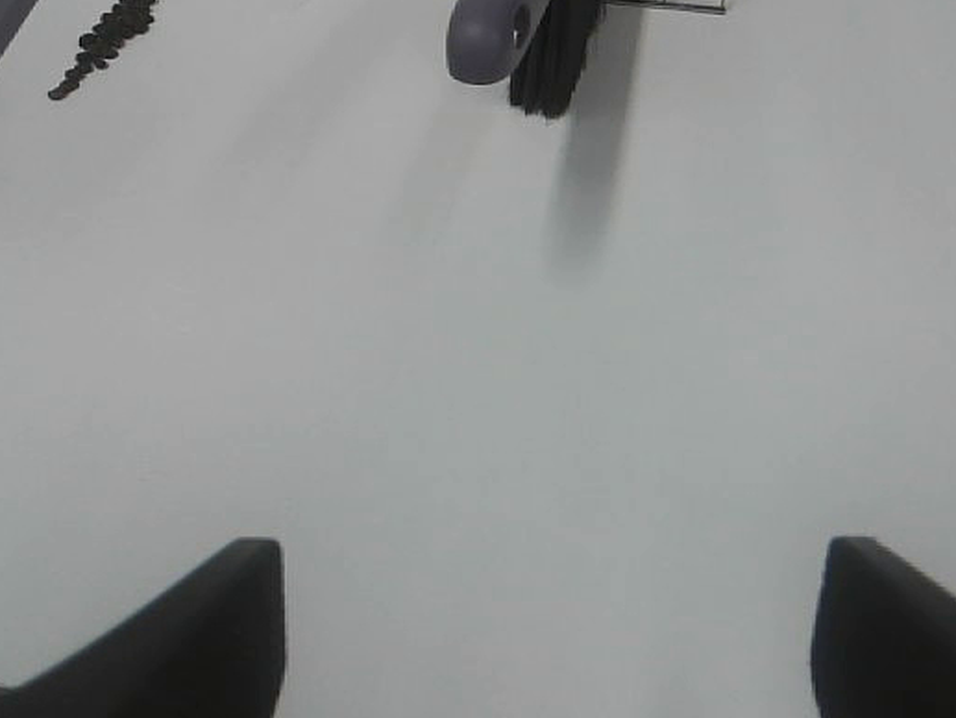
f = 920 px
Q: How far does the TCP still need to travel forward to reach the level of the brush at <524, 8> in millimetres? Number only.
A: 296
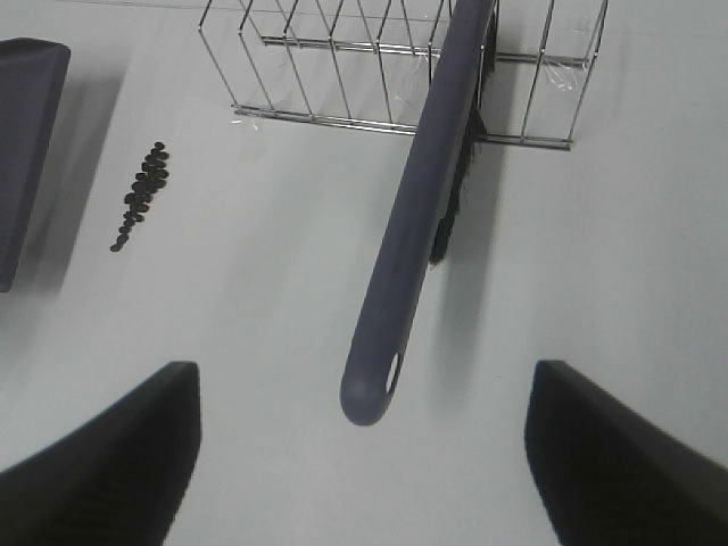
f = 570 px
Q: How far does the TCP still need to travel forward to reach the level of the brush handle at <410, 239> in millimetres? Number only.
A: 207
